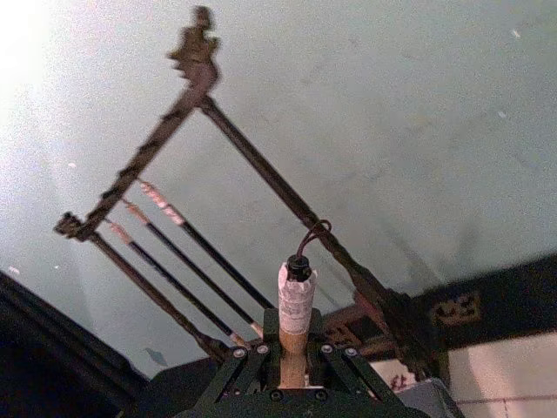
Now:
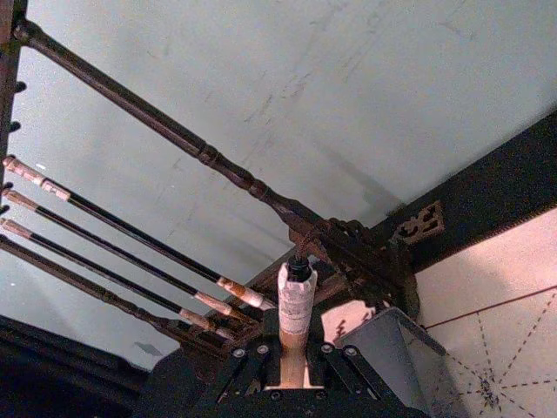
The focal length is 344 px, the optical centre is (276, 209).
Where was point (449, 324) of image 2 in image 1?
[477, 405]
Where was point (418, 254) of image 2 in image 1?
[452, 335]
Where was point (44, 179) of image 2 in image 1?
[168, 205]
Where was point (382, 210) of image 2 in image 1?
[421, 285]
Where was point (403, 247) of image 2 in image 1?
[440, 325]
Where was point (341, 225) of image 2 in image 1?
[395, 296]
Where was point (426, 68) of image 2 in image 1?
[491, 183]
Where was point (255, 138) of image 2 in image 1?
[328, 201]
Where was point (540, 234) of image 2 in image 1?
out of view
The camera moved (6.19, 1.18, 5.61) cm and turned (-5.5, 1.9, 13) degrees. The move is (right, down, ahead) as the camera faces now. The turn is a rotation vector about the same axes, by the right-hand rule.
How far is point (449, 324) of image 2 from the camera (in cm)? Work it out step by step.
Same point in image 1: (477, 405)
Lens distortion: small
Corrected for the turn = (477, 405) rotated by (5.5, -1.9, -13) degrees = (487, 315)
Parallax in x = 487 - 449 = 38 px
Pixels from centre = 487 - 276 = 211 px
Depth = (focal length * move right - pixels from centre * move ahead) / parallax = (344 * 6.19 - 211 * 5.61) / 38 = (2129.36 - 1183.71) / 38 = 945.65 / 38 = 24.9 cm
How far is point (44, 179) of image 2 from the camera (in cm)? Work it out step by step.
Same point in image 1: (168, 205)
Lens distortion: small
Corrected for the turn = (168, 205) rotated by (5.5, -1.9, -13) degrees = (153, 198)
Parallax in x = 153 - 44 = 109 px
Pixels from centre = 153 - 276 = -123 px
Depth = (focal length * move right - pixels from centre * move ahead) / parallax = (344 * 6.19 - (-123) * 5.61) / 109 = (2129.36 - (-690.03)) / 109 = 2819.39 / 109 = 25.9 cm
